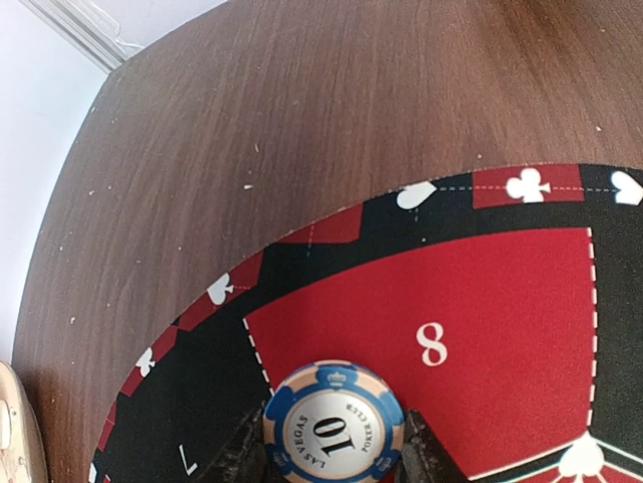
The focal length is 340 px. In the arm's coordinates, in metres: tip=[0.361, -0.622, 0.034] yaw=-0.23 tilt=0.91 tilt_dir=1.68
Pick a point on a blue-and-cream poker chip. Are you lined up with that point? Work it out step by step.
Blue-and-cream poker chip: pixel (334, 418)
Going straight down, the gripper lands at: (334, 426)
Offset right in the image: about 0.005 m
Offset up in the image: about 0.004 m
Image right, in the arm's axes = (cos(yaw), sin(yaw)) = (cos(-0.23), sin(-0.23)) = (0.974, -0.228)
Image up, in the arm's axes = (-sin(yaw), cos(yaw)) = (0.228, 0.974)
Move = offset right * image right + offset up * image up = 0.005 * (0.974, -0.228) + 0.004 * (0.228, 0.974) = (0.006, 0.003) m
Goal = tip + move = (0.361, -0.622) + (0.006, 0.003) = (0.367, -0.619) m
Length of the move = sqrt(0.006^2 + 0.003^2) = 0.007 m
Lined up (within 0.02 m)? 0.007 < 0.02, so yes
